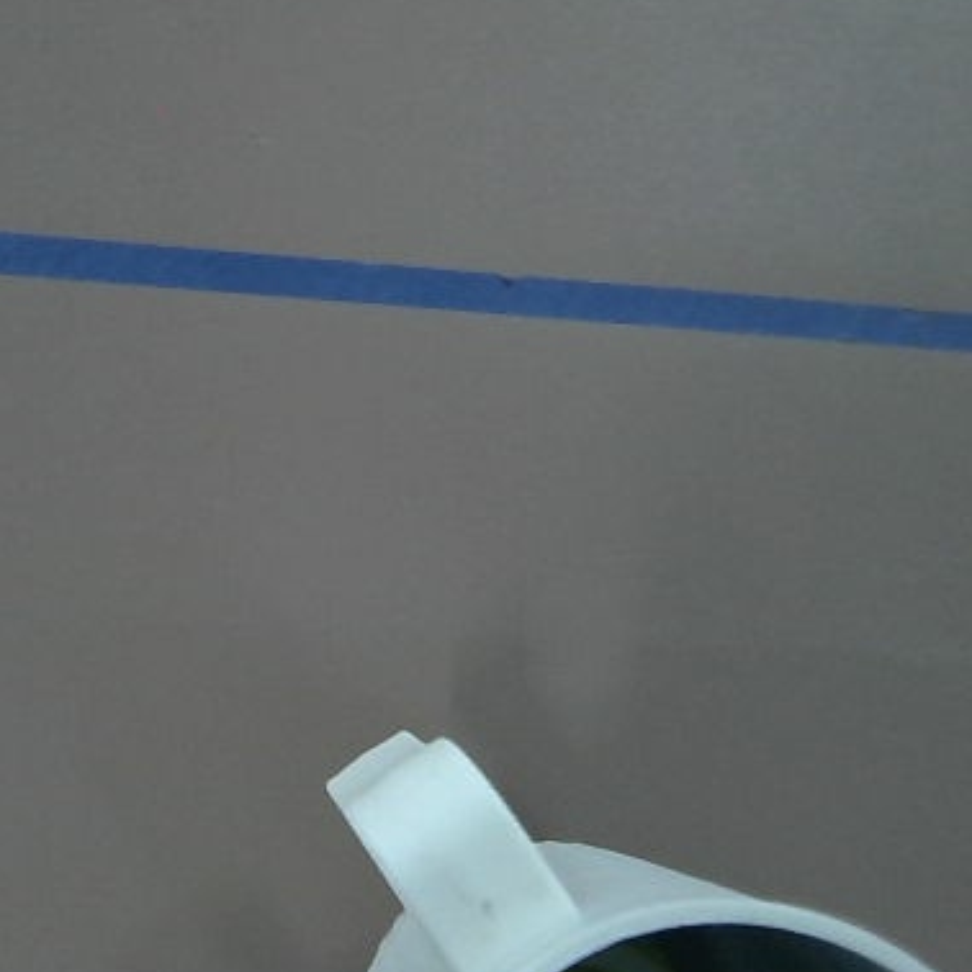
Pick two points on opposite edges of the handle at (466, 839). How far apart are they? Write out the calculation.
Physical size ≈ 2.1 cm
Opposite edges: (396, 892), (507, 809)
Size in the image = √((507 - 396)² + (892 - 809)²) = 139 px
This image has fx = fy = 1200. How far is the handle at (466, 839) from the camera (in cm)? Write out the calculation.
Distance = focal length · physical size / size in the image = 1200 · 2.1 / 139 = 18.1 cm
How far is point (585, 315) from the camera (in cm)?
28.6
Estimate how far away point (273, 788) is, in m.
0.263
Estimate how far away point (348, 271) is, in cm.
28.0
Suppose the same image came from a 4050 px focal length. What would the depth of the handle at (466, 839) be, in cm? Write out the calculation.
Distance = focal length · physical size / size in the image = 4050 · 2.1 / 139 = 61.2 cm
